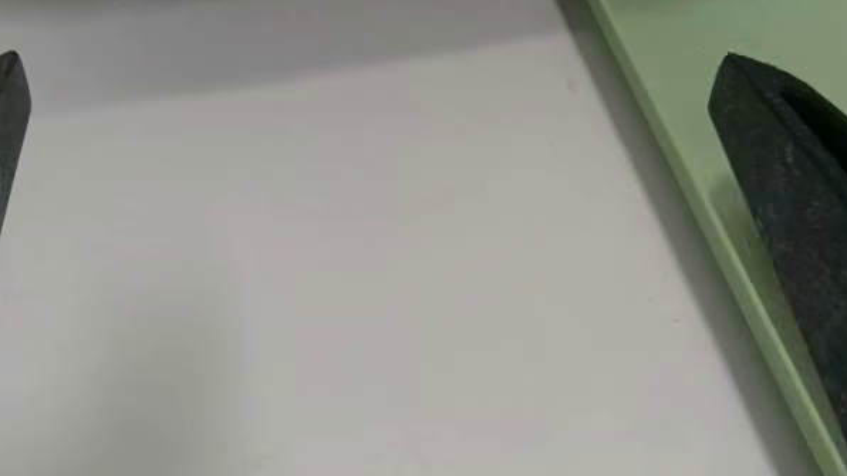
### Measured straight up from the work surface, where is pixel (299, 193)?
0.000 meters

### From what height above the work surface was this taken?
0.257 meters

